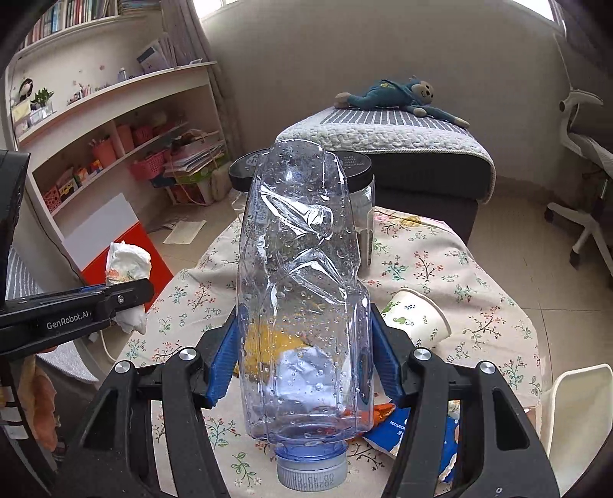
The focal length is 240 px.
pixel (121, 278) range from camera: 13.4 centimeters
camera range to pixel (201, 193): 111.5 centimeters
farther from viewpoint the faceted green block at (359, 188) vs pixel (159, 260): not visible
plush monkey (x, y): (398, 95)
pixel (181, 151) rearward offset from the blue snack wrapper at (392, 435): 79.1 centimeters
